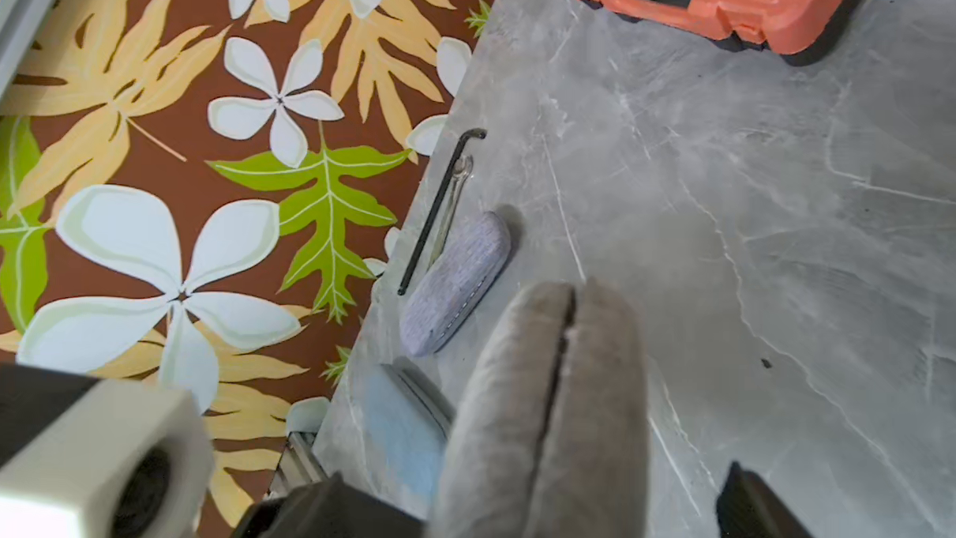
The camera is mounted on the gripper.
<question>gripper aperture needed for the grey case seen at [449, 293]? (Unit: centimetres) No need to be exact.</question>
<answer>6 cm</answer>
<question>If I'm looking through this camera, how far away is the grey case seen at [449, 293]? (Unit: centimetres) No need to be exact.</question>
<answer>51 cm</answer>
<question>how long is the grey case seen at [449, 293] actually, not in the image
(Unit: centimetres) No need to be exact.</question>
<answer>16 cm</answer>
